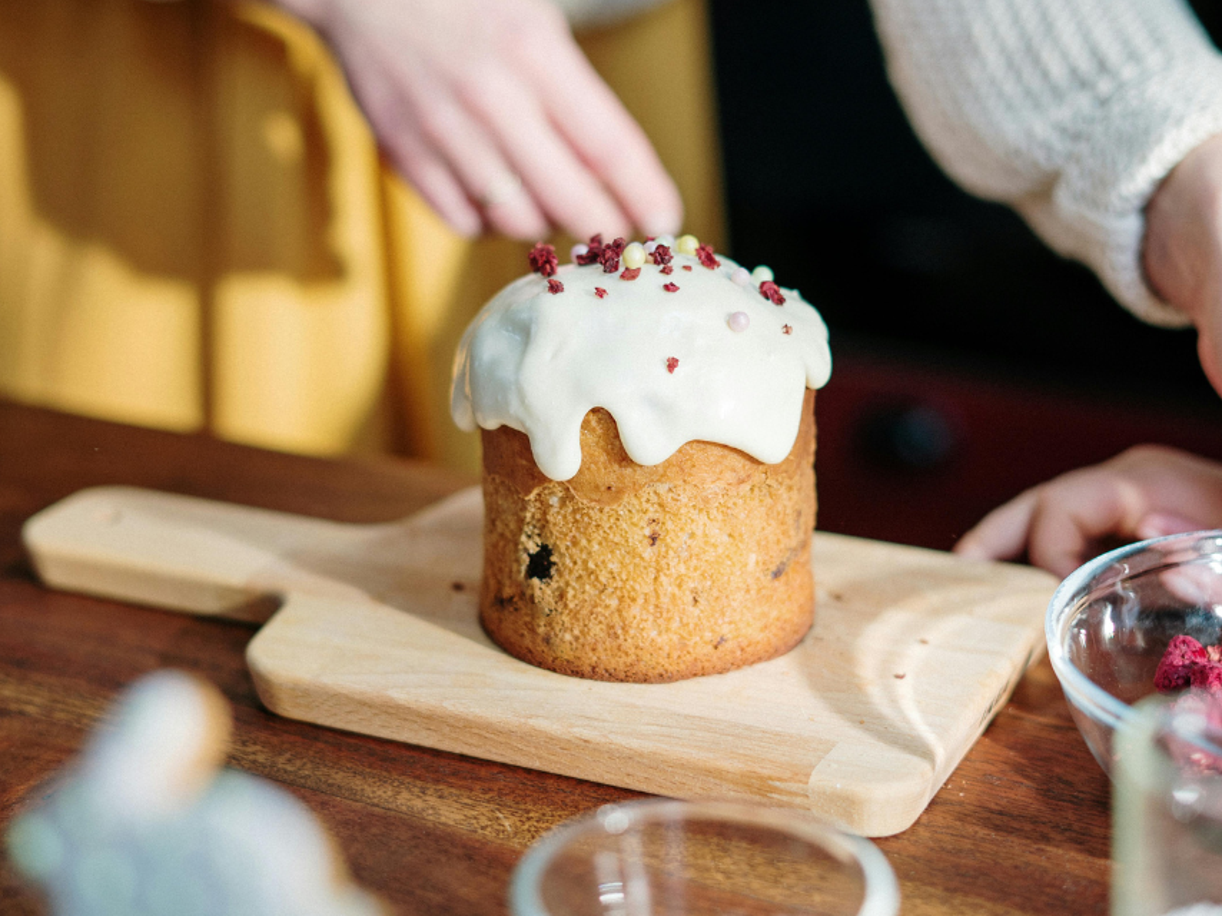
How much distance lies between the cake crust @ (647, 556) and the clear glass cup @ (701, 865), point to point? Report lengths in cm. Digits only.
13.9
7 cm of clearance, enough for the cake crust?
no
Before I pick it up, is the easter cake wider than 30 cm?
no
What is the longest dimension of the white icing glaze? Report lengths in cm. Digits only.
10.5
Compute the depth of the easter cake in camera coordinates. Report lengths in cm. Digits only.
55.5
